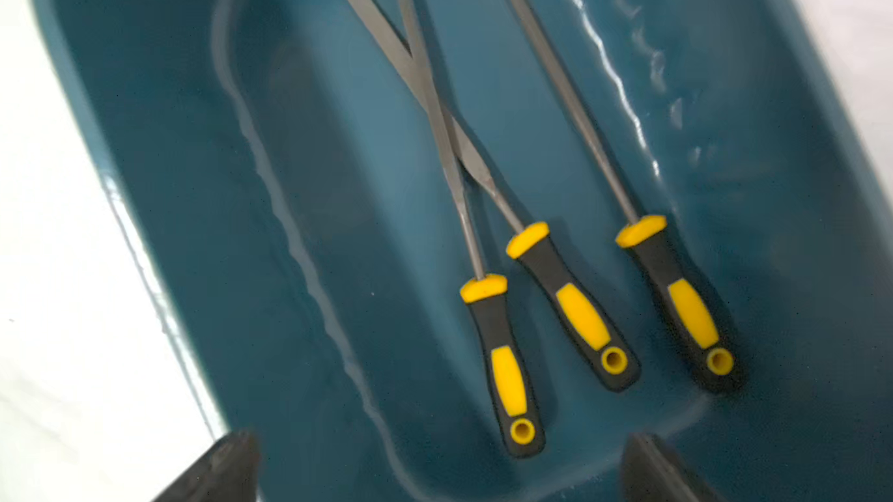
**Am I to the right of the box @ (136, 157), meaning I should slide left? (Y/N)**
Y.

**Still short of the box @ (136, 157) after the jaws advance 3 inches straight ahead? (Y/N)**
N.

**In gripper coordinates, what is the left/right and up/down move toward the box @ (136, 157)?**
3.2 inches left and 1.9 inches up.

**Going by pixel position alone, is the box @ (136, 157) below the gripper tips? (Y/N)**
N.

